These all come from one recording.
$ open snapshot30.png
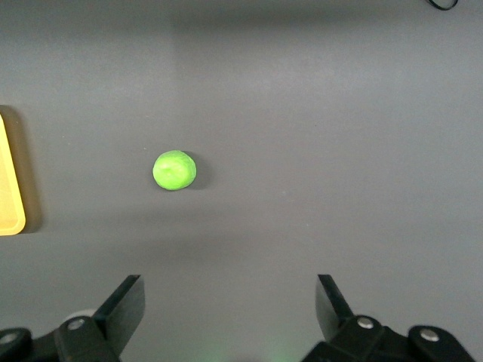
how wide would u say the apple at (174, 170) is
80 mm
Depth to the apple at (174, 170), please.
521 mm
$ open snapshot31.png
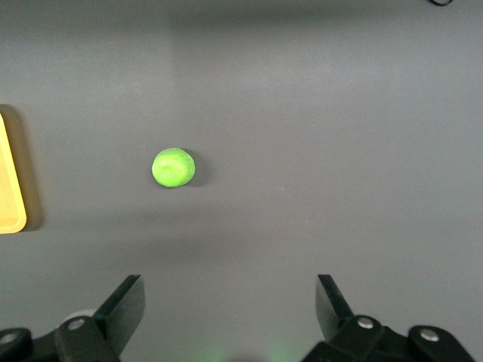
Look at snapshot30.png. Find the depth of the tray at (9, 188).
595 mm
